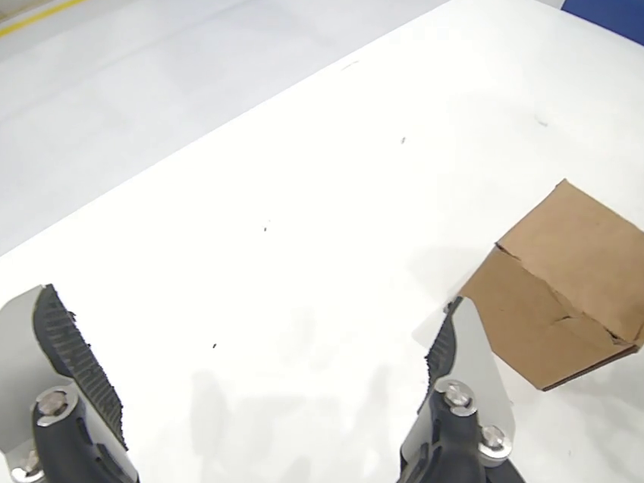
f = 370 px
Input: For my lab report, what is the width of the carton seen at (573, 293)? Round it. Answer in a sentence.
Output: Edge to edge, the carton seen at (573, 293) spans 0.08 m.
